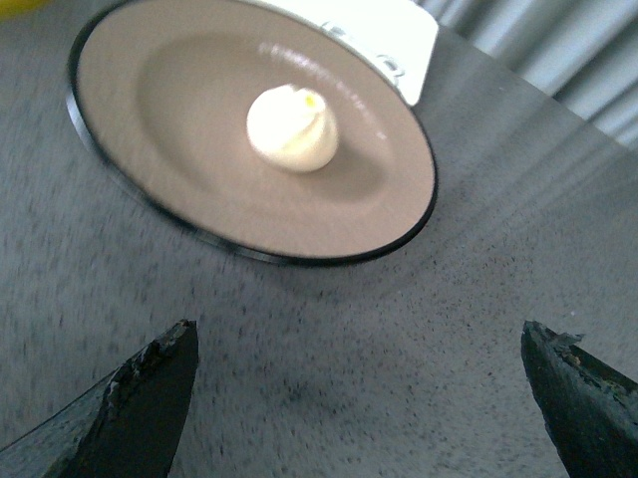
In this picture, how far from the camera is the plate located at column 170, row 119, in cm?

I'd say 23.2 cm.

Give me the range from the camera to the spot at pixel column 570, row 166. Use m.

0.492 m.

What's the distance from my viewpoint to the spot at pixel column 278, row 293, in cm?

I'd say 22.6 cm.

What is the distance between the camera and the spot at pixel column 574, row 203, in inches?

The spot at pixel column 574, row 203 sits about 17.3 in away.

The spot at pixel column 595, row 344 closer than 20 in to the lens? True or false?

true

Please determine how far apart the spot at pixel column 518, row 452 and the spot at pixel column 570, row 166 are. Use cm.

My estimate is 39.2 cm.

